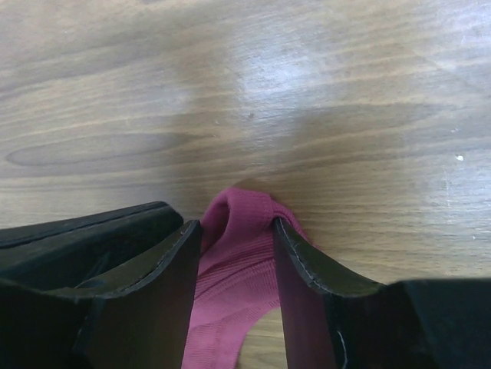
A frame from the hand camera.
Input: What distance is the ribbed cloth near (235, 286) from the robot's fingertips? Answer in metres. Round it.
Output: About 0.04 meters straight-line.
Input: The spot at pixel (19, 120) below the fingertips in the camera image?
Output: No.
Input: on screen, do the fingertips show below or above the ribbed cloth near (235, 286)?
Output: In the image, the fingertips are above the ribbed cloth near (235, 286).
